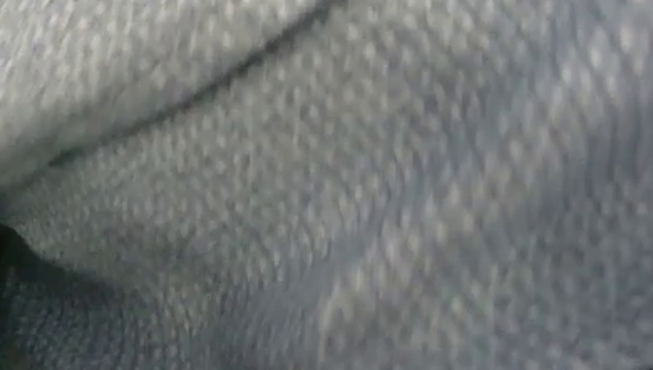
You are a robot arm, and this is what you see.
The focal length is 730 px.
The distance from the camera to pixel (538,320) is 8 centimeters.
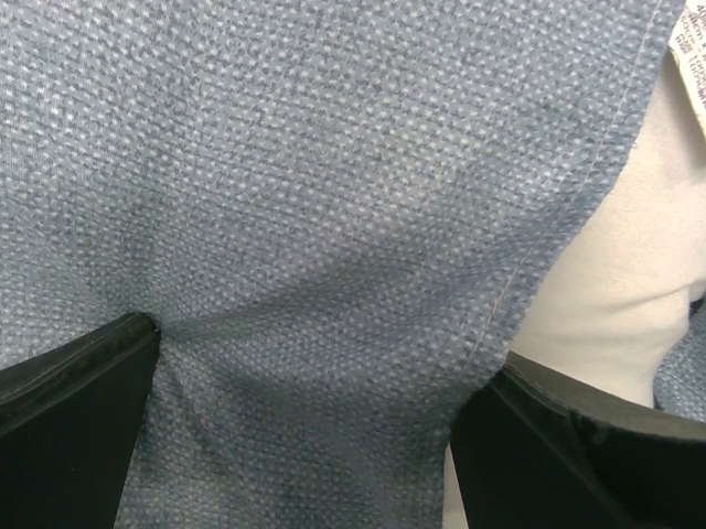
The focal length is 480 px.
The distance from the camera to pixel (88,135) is 10 centimeters.
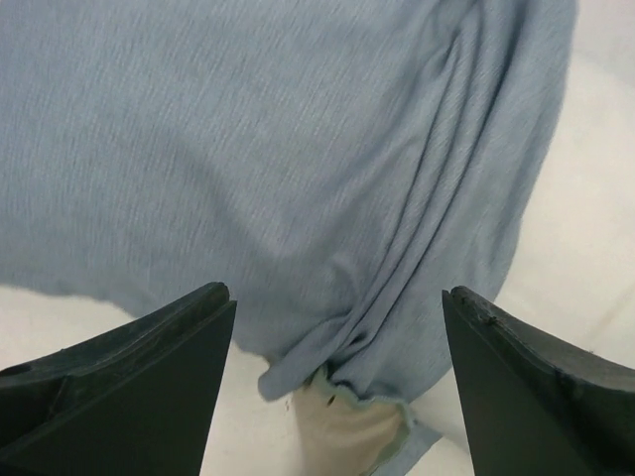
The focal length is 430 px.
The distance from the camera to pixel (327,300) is 26 centimeters.
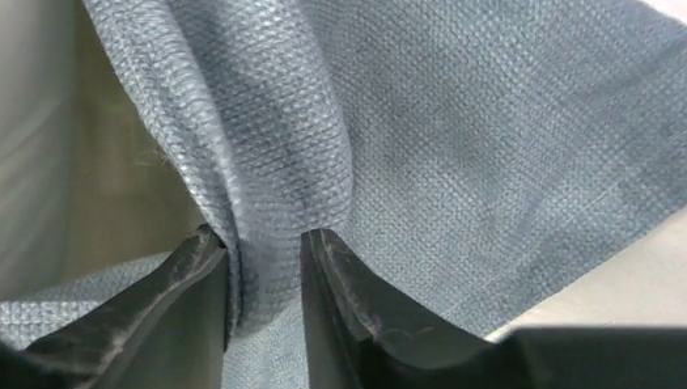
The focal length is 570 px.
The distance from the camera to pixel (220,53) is 17 centimeters.
